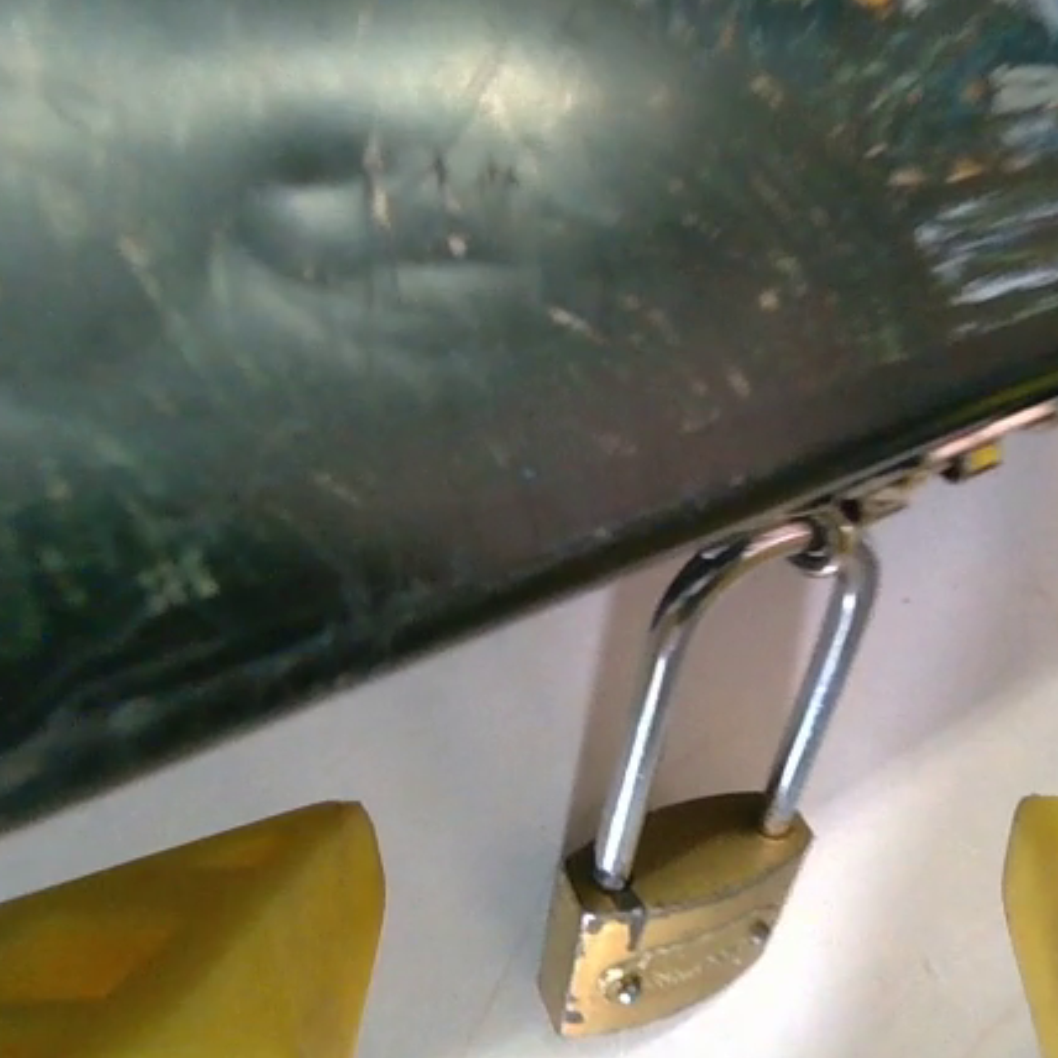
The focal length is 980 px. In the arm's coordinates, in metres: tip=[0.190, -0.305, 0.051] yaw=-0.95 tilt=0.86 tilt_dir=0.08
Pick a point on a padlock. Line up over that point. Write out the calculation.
Padlock: pixel (671, 898)
Where the gripper would land: (628, 839)
Gap right in the picture ≈ 0.004 m
Gap up in the picture ≈ -0.007 m
Picture right, in the arm's axes = (cos(yaw), sin(yaw)) = (cos(-0.95), sin(-0.95)) = (0.582, -0.813)
Picture up, in the arm's axes = (-sin(yaw), cos(yaw)) = (0.813, 0.582)
Move = gap right * picture right + gap up * picture up = 0.004 * (0.582, -0.813) + (-0.007) * (0.813, 0.582) = (-0.003, -0.007) m
Goal = tip + move = (0.190, -0.305) + (-0.003, -0.007) = (0.187, -0.312) m
Distance to move = sqrt((-0.003)^2 + (-0.007)^2) = 0.008 m
Lined up before the move (within 0.02 m)? 0.008 < 0.02, so yes
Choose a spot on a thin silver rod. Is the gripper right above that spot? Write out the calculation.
Thin silver rod: pixel (787, 797)
Where the gripper would land: (628, 839)
Gap right in the picture ≈ 0.017 m
Gap up in the picture ≈ 0.004 m
Picture right, in the arm's axes = (cos(yaw), sin(yaw)) = (cos(-0.95), sin(-0.95)) = (0.582, -0.813)
Picture up, in the arm's axes = (-sin(yaw), cos(yaw)) = (0.813, 0.582)
Move = gap right * picture right + gap up * picture up = 0.017 * (0.582, -0.813) + 0.004 * (0.813, 0.582) = (0.013, -0.011) m
Goal = tip + move = (0.190, -0.305) + (0.013, -0.011) = (0.203, -0.316) m
Distance to move = sqrt(0.013^2 + (-0.011)^2) = 0.017 m
Lined up (within 0.02 m)? 0.017 < 0.02, so yes
